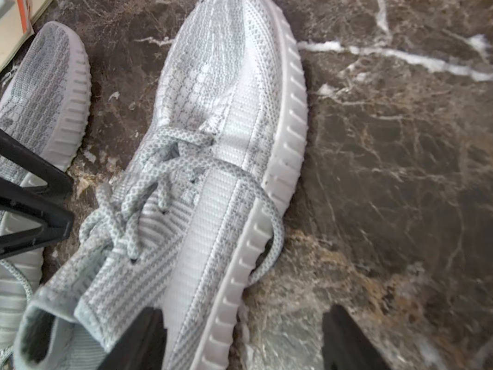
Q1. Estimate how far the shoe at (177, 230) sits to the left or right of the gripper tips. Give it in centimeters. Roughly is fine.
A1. Probably 3cm to the left.

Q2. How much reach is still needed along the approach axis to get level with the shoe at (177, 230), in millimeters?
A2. About 47mm along the axis.

